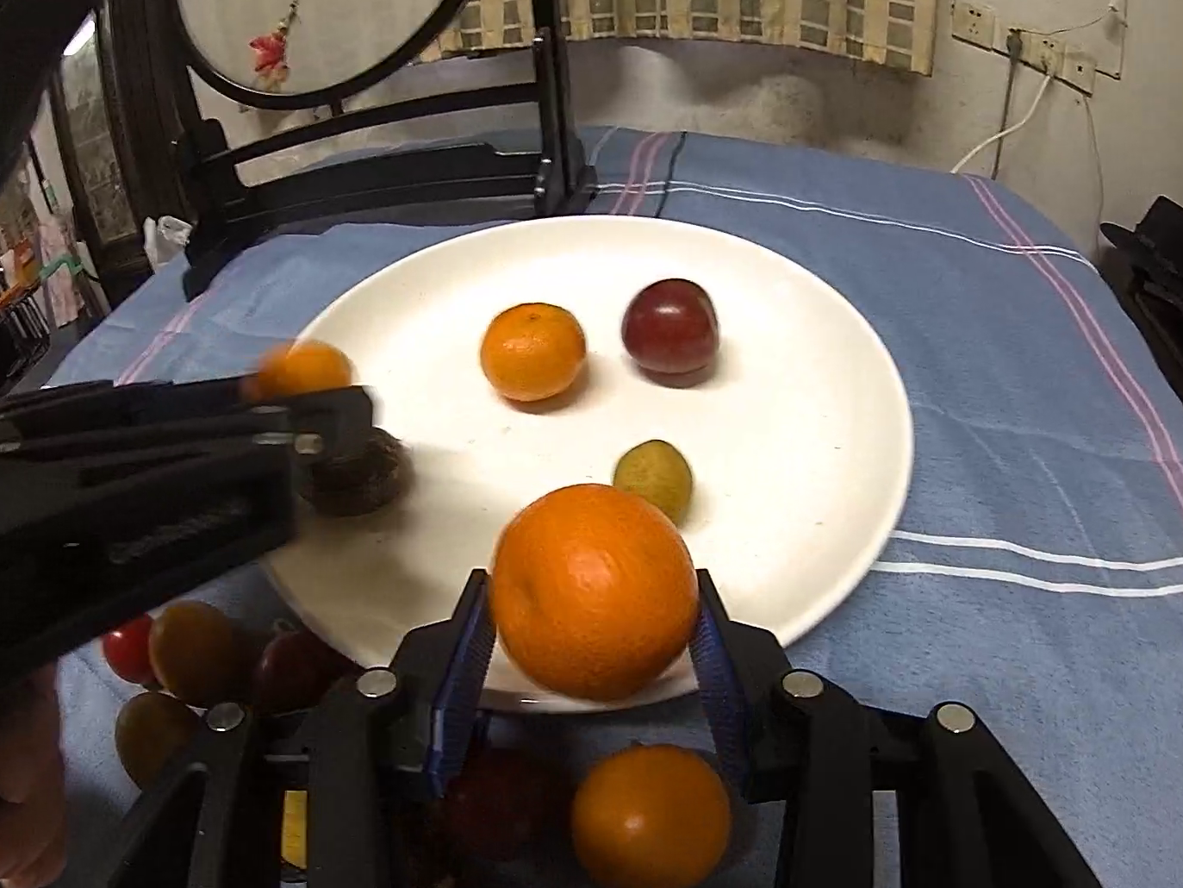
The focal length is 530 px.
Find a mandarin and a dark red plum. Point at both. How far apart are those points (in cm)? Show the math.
Mandarin: at (534, 350), depth ~ 19.3 cm
Dark red plum: at (669, 328), depth ~ 19.8 cm
Offset across the image ~ 5.2 cm
Depth offset = 19.8 - 19.3 = 0.5 cm
Total distance = sqrt(offset across the image**2 + depth offset**2) = sqrt(5.2**2 + 0.5**2) = 5.2 cm
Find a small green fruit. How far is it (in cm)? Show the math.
Position in the image: (652, 478)
Edge pixels: (624, 453), (693, 497)
Span in pixels = sqrt((693 - 624)**2 + (497 - 453)**2) = 82 px
Actual span ~ 2.5 cm
Distance = focal length * actual span / span in pixels = 530 * 2.5 / 82 = 16.2 cm
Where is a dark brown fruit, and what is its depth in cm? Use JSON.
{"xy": [362, 478], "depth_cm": 16.5}
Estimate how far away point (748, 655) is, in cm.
8.4
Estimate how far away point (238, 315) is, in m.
0.304
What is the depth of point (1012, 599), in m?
0.135
